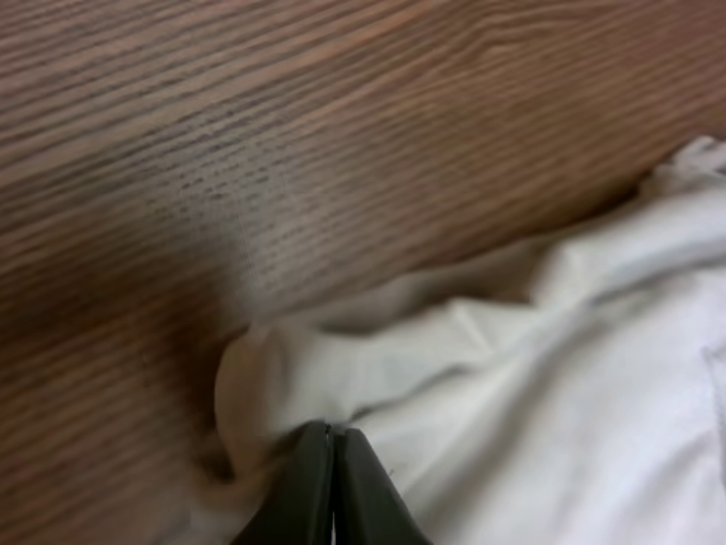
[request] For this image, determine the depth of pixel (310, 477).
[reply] It's roughly 70mm from the lens.
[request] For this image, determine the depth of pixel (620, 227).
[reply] It's roughly 178mm from the lens.
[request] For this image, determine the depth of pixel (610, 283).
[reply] It's roughly 176mm from the lens.
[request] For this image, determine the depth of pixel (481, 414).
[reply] It's roughly 161mm from the lens.
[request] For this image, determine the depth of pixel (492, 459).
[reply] It's roughly 162mm from the lens.
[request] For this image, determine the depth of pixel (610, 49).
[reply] It's roughly 190mm from the lens.
